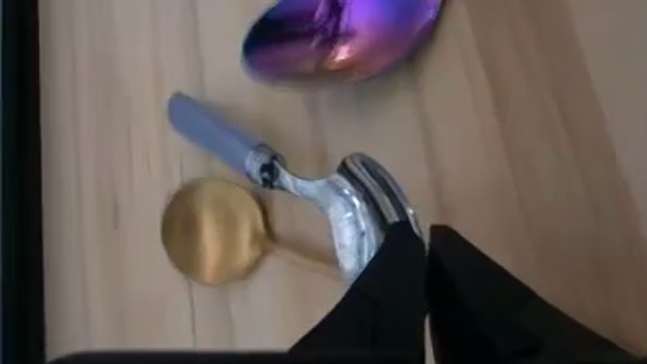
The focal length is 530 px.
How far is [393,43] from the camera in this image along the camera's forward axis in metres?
0.16

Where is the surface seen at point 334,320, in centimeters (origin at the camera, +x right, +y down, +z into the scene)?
(0.2, 1.7, 6.7)

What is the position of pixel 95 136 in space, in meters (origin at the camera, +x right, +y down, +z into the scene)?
(-0.109, -0.022, 0.269)

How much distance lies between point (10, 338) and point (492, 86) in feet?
0.83

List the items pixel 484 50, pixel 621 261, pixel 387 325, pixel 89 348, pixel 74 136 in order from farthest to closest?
1. pixel 74 136
2. pixel 89 348
3. pixel 484 50
4. pixel 621 261
5. pixel 387 325

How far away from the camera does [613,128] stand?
0.415 feet

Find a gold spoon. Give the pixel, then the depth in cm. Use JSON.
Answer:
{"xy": [220, 232], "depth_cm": 19.6}

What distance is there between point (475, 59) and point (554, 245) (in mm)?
58

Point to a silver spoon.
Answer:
(323, 192)

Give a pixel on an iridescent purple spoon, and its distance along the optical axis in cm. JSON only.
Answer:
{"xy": [349, 18], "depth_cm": 15.7}

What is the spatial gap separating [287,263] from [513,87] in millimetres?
95

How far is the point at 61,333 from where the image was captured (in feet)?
0.87

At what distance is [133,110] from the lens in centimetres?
25.2

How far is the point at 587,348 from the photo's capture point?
0.189 feet

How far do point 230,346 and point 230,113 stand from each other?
0.09m

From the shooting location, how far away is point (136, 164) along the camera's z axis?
24.6 centimetres

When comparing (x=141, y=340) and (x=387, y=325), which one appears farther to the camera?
(x=141, y=340)

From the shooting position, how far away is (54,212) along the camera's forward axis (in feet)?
0.93

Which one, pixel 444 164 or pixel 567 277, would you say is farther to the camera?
pixel 444 164

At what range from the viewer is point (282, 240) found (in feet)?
0.62
